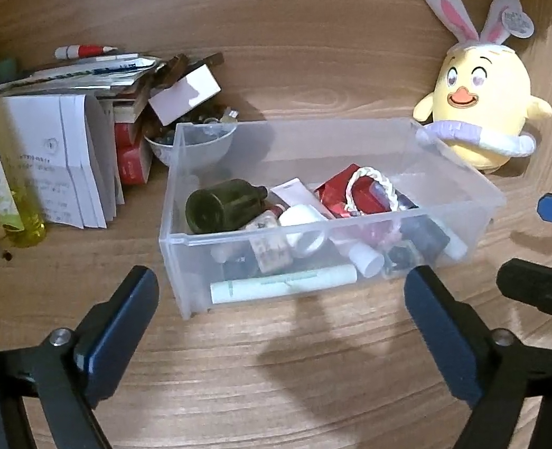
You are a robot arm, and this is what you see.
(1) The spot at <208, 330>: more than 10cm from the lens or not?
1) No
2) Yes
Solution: 2
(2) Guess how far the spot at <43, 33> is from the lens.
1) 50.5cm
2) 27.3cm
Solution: 2
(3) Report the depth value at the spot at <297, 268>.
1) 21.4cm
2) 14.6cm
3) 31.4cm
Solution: 1
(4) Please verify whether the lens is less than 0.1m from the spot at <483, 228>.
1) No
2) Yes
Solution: 1
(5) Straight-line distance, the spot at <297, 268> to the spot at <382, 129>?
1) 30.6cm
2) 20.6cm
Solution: 2
